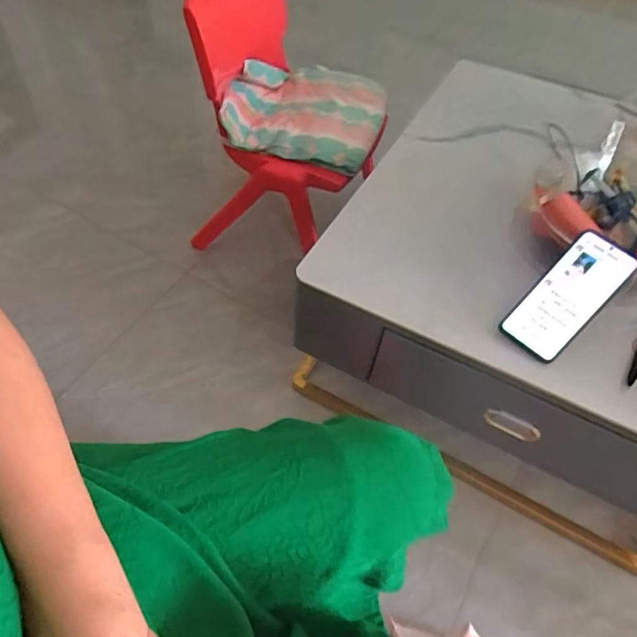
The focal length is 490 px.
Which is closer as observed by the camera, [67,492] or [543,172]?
[67,492]

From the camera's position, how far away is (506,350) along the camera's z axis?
0.65 m

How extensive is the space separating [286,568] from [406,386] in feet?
1.33

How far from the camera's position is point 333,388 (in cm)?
98.6

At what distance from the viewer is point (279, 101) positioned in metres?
1.06

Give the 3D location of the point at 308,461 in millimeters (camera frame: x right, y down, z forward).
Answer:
(-9, 120, 404)

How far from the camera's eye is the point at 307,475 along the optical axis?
39.5cm

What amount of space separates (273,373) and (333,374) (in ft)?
0.40

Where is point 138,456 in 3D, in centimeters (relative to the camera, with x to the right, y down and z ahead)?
(-15.1, 11.6, 39.1)

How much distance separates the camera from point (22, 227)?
1.23 m

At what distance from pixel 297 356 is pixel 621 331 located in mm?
563

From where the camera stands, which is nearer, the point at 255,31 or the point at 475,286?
the point at 475,286

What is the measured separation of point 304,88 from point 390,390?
2.184 ft

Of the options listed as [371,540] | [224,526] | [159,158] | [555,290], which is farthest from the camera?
[159,158]

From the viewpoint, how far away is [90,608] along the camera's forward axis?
0.21 metres

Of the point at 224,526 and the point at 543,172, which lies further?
the point at 543,172

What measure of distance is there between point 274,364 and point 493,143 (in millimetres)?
566

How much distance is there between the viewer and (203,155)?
1.40 metres

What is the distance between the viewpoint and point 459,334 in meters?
0.66

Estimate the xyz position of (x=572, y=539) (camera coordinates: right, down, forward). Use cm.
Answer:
(42.3, 37.3, 83.7)

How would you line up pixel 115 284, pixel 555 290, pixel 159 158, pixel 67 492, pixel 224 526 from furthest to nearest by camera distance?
pixel 159 158 > pixel 115 284 > pixel 555 290 > pixel 224 526 > pixel 67 492

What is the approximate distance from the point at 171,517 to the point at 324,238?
49.8cm

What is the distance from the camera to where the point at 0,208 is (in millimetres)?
1303
